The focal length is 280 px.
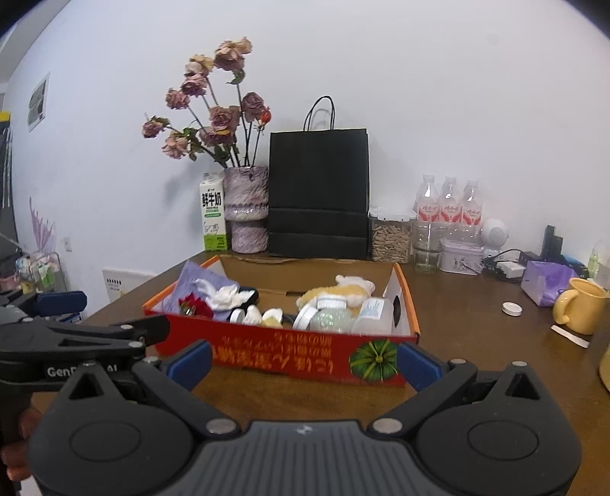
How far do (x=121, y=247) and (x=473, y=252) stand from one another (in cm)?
134.7

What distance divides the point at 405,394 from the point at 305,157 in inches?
22.83

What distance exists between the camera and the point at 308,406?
27.3 centimetres

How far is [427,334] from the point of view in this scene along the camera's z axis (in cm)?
38.8

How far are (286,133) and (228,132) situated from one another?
0.15 meters

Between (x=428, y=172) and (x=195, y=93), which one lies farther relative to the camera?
(x=428, y=172)

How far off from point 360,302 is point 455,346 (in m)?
0.15

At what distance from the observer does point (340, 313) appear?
1.126 ft

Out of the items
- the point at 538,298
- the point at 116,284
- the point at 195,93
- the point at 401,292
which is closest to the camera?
the point at 401,292

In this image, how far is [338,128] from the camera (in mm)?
707

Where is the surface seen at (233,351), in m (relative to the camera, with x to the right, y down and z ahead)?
(-0.083, 0.087, 0.311)

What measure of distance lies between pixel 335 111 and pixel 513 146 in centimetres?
52.2

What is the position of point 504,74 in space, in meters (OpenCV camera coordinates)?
(0.566, -0.571, 0.497)

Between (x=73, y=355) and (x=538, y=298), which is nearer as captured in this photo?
(x=73, y=355)

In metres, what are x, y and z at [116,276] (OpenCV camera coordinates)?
(-0.918, 0.002, 1.157)

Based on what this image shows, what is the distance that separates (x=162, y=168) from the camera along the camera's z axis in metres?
0.90

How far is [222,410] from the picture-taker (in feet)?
0.86

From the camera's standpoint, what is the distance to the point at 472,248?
23.72 inches

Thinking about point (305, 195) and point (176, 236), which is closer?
point (305, 195)

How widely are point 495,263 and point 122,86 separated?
150.2 cm

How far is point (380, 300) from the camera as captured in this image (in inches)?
13.87

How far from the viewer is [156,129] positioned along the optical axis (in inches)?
25.34

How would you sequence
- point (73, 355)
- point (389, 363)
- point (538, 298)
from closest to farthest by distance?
point (73, 355), point (389, 363), point (538, 298)
